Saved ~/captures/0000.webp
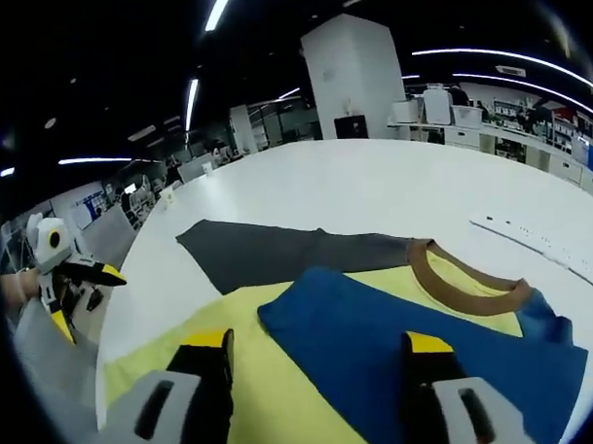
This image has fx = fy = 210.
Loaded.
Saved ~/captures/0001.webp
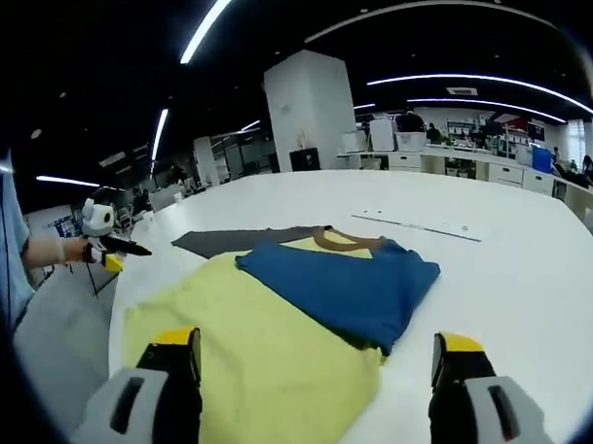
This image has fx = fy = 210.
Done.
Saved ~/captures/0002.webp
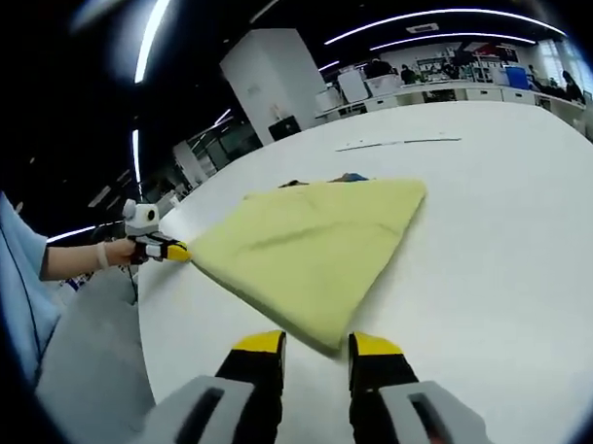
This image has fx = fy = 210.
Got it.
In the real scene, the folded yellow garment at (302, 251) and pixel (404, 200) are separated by 112 mm, point to point.
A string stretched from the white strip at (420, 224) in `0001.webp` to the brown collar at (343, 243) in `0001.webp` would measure 166 mm.
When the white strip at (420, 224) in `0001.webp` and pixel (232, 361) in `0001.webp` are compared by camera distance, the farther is the white strip at (420, 224) in `0001.webp`.
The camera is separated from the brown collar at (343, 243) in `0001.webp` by 341 mm.
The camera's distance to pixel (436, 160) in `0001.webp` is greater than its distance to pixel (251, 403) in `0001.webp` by 2144 mm.
